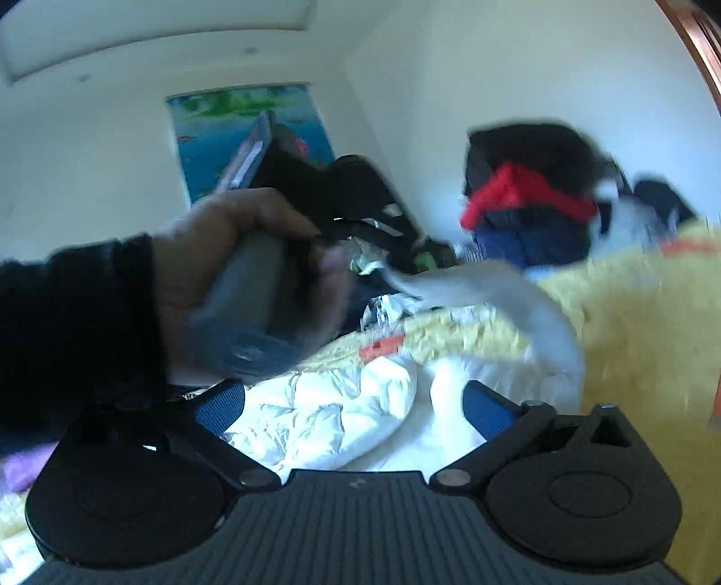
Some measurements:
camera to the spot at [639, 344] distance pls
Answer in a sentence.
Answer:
The spot at [639, 344] is at a depth of 22.6 cm.
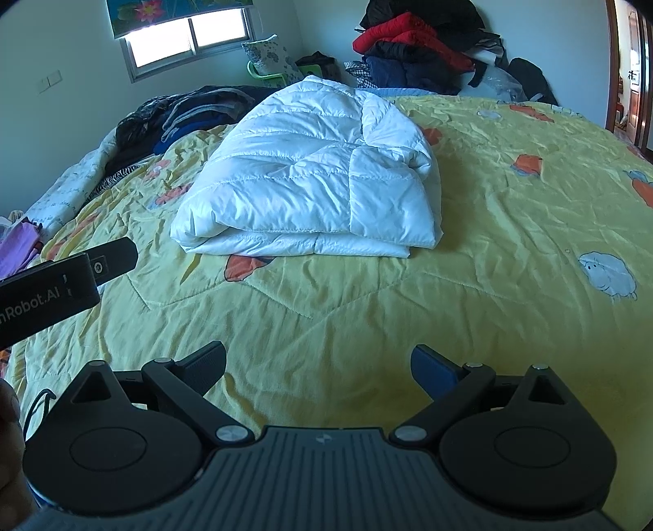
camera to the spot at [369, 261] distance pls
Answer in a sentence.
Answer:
The spot at [369, 261] is at a depth of 26.4 cm.
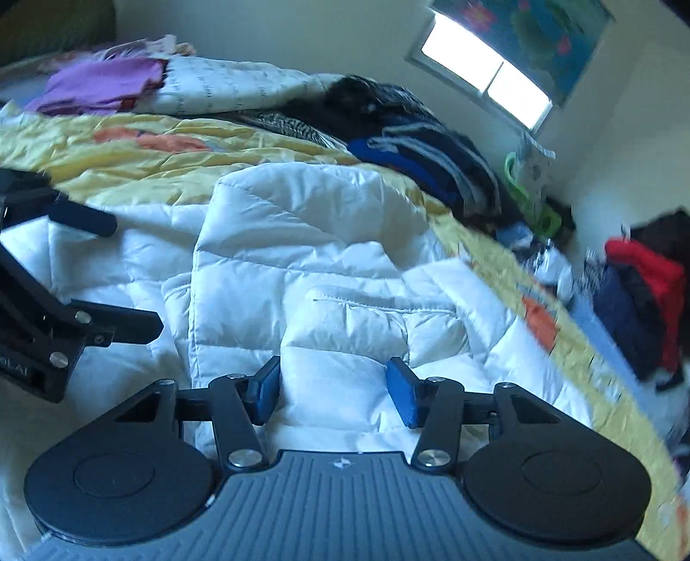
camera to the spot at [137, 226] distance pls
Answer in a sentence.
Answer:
The spot at [137, 226] is at a depth of 18.2 cm.
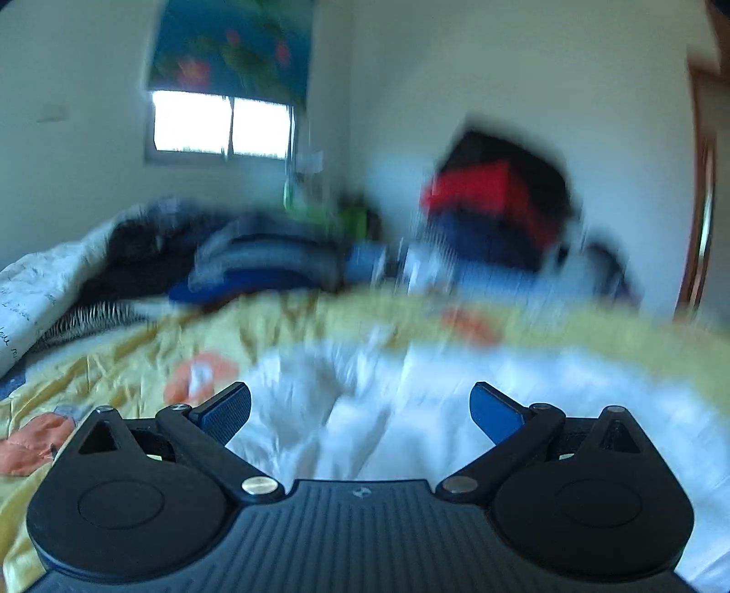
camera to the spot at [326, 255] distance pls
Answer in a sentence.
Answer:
The spot at [326, 255] is at a depth of 60.9 cm.
